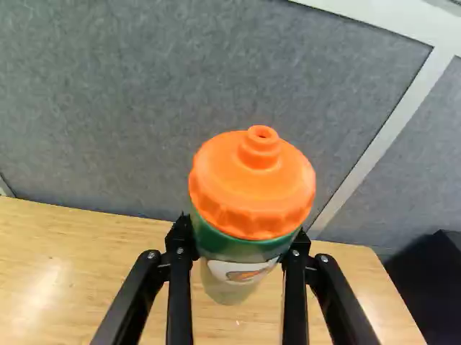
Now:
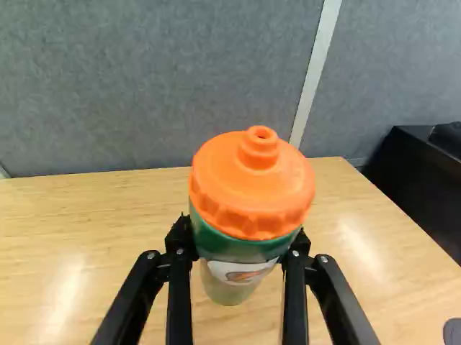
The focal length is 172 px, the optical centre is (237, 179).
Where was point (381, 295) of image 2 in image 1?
out of view
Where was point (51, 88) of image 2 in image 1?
[68, 128]
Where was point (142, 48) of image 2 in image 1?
[175, 110]
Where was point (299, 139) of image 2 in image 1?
[326, 222]
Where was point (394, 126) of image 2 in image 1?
[440, 230]
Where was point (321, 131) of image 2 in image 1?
[355, 218]
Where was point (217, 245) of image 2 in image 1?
on the gripper
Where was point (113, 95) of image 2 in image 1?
[133, 147]
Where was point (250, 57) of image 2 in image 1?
[294, 139]
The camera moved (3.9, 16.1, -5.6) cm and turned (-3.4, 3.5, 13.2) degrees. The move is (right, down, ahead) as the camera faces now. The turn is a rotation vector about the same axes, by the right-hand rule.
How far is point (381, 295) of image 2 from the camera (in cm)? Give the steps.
Same point in image 1: out of view, so can't triangulate
Depth ≈ 27.6 cm
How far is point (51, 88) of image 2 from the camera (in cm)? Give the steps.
Same point in image 1: (68, 128)
Lens distortion: too large to triangulate
Depth ≈ 36.3 cm
